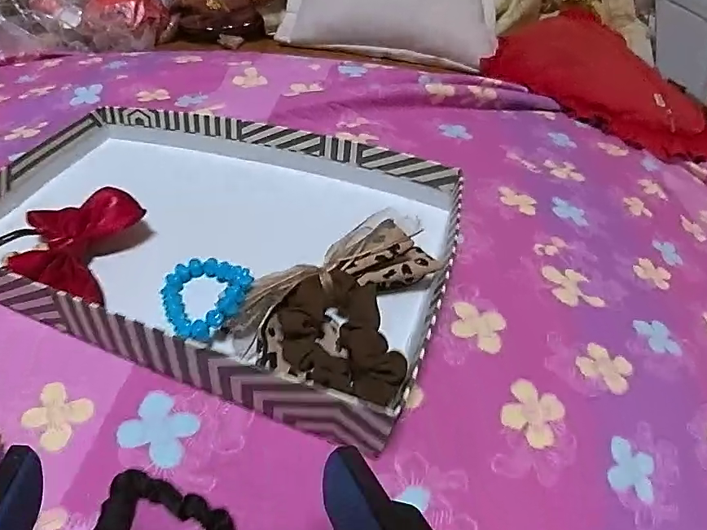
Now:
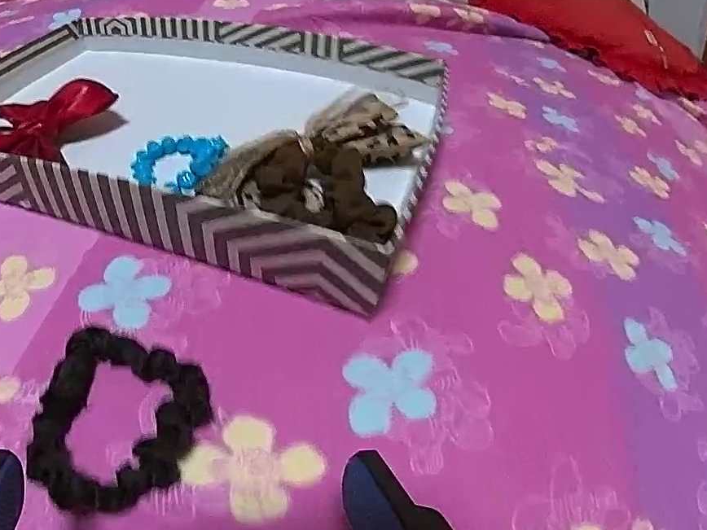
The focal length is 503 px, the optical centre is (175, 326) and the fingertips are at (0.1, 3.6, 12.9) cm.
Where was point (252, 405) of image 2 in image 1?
out of view
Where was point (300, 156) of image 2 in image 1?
[320, 295]
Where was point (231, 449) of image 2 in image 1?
out of view
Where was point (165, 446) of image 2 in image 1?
out of view
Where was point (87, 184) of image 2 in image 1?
[123, 326]
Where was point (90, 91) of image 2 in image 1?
[120, 204]
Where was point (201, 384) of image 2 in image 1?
[229, 528]
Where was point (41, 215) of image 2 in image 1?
[76, 338]
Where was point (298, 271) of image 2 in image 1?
[315, 420]
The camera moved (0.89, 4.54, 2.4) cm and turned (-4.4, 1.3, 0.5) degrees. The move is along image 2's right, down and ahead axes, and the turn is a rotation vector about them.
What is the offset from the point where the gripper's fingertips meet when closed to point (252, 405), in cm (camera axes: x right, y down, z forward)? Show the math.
Same point in image 1: out of view, so can't triangulate
Depth ≈ 17.2 cm
Right of the camera = (x − centre x) × depth / focal length = (252 − 175) × 17.2 / 503 = 2.6 cm
Down from the camera = (y − centre y) × depth / focal length = (405 − 326) × 17.2 / 503 = 2.7 cm
From the fingertips = (right, down, depth) − fingertips = (2.6, 2.7, 17.2) − (0.1, 3.6, 12.9) = (2.5, -0.9, 4.3) cm
Between the fingers? no
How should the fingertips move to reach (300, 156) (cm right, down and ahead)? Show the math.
Same point in image 1: (320, 295)
Lens distortion: too large to triangulate
Depth ≈ 22.4 cm
Right of the camera ≈ 6.0 cm
Down from the camera ≈ -8.1 cm
From the fingertips = (right, down, depth) − fingertips = (6.0, -8.1, 22.4) − (0.1, 3.6, 12.9) = (5.9, -11.7, 9.5) cm
Between the fingers? no
